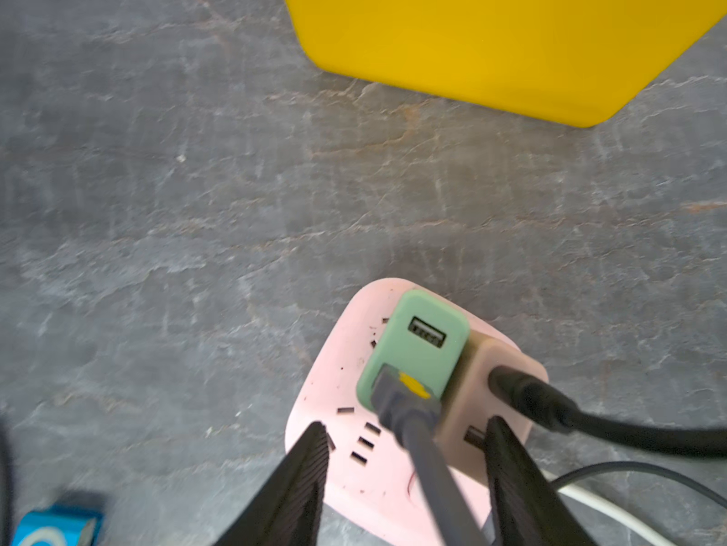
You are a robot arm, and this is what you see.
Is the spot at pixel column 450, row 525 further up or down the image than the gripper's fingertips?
Down.

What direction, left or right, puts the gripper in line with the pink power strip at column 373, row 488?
Left.

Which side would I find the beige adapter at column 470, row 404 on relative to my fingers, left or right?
Right.

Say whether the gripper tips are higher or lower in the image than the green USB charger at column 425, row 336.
Lower.

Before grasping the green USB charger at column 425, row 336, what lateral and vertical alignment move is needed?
Right: 8 millimeters / up: 25 millimeters.

